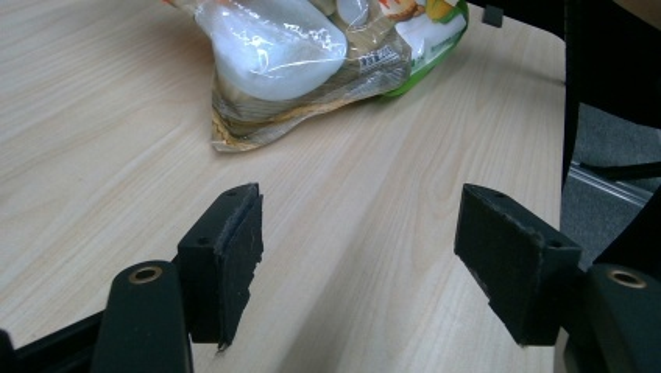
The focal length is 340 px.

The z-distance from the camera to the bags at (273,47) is 0.203 m.
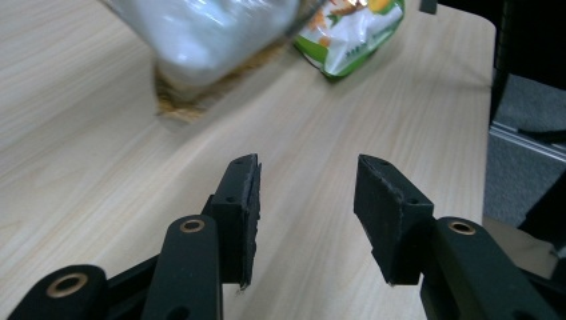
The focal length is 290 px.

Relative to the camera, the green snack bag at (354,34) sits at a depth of 0.250 m.
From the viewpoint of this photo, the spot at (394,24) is 0.275 m away.
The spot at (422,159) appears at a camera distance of 0.210 m.
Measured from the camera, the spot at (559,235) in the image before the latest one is 0.072 m away.
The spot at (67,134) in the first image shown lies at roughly 0.187 m from the camera.
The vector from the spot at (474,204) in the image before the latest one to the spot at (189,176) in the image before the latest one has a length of 0.147 m.
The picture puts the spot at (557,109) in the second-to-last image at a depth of 0.277 m.
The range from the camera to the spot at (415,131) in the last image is 0.228 m.
